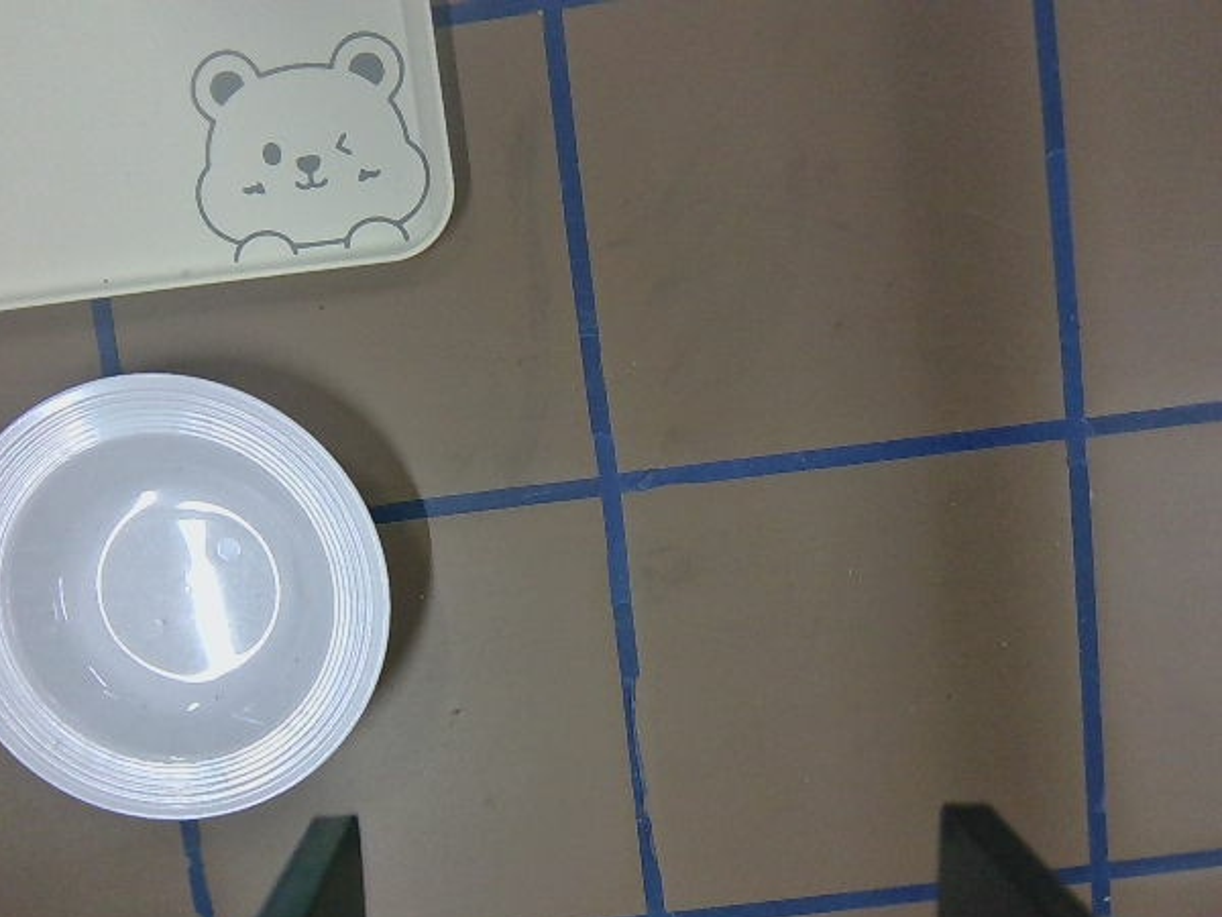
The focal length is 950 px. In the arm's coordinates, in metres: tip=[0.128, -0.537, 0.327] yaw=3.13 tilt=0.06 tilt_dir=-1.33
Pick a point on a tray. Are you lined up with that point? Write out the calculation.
Tray: at (115, 147)
Where the gripper would land: (610, 570)
Gap right in the picture ≈ -0.240 m
Gap up in the picture ≈ 0.216 m
Picture right, in the arm's axes = (cos(yaw), sin(yaw)) = (cos(3.13), sin(3.13)) = (-1.000, 0.012)
Picture up, in the arm's axes = (-sin(yaw), cos(yaw)) = (-0.012, -1.000)
Move = gap right × picture right + gap up × picture up = -0.240 × (-1.000, 0.012) + 0.216 × (-0.012, -1.000) = (0.237, -0.219) m
Target = tip + move = (0.128, -0.537) + (0.237, -0.219) = (0.365, -0.756) m
Distance to move = √(0.237² + (-0.219)²) = 0.323 m
Lined up (within 0.02 m)? 0.323 ≥ 0.02, so no
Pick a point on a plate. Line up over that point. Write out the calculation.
Plate: at (165, 581)
Where the gripper would land: (610, 570)
Gap right in the picture ≈ -0.228 m
Gap up in the picture ≈ -0.001 m
Picture right, in the arm's axes = (cos(yaw), sin(yaw)) = (cos(3.13), sin(3.13)) = (-1.000, 0.012)
Picture up, in the arm's axes = (-sin(yaw), cos(yaw)) = (-0.012, -1.000)
Move = gap right × picture right + gap up × picture up = -0.228 × (-1.000, 0.012) + (-0.001) × (-0.012, -1.000) = (0.228, -0.002) m
Target = tip + move = (0.128, -0.537) + (0.228, -0.002) = (0.356, -0.539) m
Distance to move = √(0.228² + (-0.002)²) = 0.228 m
Lined up before the move (within 0.02 m)? 0.228 ≥ 0.02, so no
